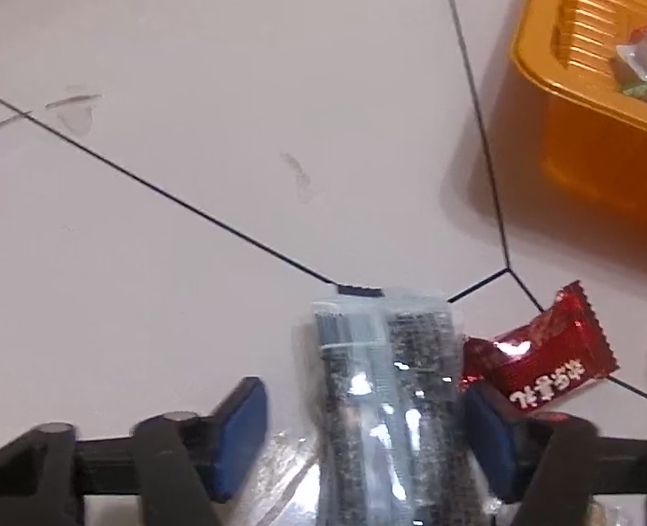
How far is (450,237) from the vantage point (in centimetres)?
21.0

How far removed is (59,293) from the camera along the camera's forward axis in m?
0.193

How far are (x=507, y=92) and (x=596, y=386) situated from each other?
0.474ft

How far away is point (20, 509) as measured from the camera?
0.065 meters

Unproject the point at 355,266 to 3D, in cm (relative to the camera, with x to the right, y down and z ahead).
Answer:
(1.1, 0.1, 20.2)

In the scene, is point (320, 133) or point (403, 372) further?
point (320, 133)

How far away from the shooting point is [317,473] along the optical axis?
0.164m

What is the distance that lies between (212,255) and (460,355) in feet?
0.305

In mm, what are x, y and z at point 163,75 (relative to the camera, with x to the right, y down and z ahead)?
(-76, -87, 253)

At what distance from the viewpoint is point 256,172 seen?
22.3 centimetres

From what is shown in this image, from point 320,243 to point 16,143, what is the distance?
0.485 ft

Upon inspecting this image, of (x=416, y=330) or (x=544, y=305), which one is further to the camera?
(x=544, y=305)

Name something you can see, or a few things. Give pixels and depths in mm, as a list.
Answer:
- table (151,88): 249 mm

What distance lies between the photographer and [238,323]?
190mm

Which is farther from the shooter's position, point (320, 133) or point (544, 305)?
point (320, 133)

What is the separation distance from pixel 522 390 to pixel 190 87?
18.9 cm

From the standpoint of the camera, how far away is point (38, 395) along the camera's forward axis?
173mm

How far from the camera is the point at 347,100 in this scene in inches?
9.68
